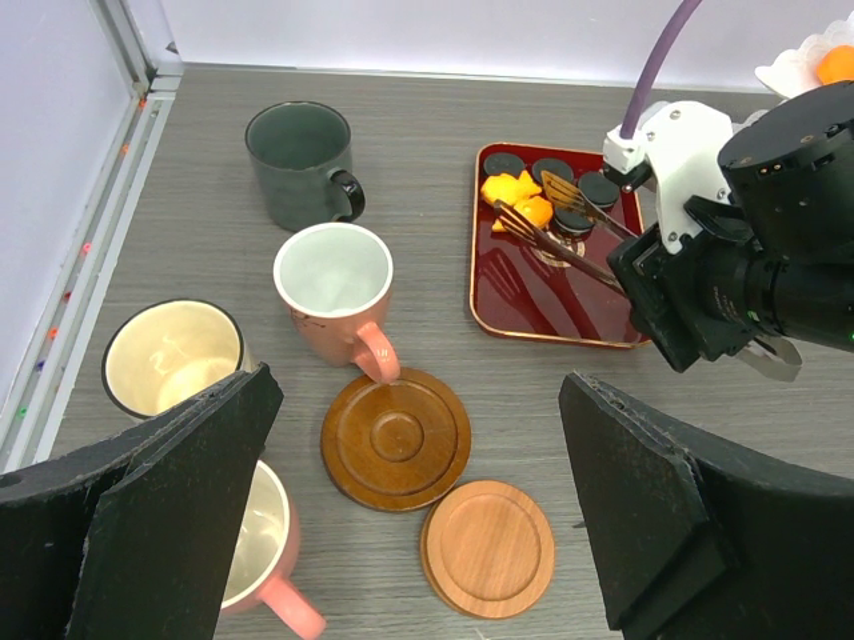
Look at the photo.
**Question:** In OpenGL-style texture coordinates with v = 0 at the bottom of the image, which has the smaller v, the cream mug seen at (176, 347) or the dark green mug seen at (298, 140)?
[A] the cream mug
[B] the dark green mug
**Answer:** [A]

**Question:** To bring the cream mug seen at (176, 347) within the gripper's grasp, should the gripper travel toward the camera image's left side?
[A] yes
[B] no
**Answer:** [A]

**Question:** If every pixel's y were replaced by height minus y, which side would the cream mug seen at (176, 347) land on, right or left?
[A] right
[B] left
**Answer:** [B]

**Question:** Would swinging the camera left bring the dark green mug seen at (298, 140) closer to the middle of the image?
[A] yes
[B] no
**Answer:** [A]

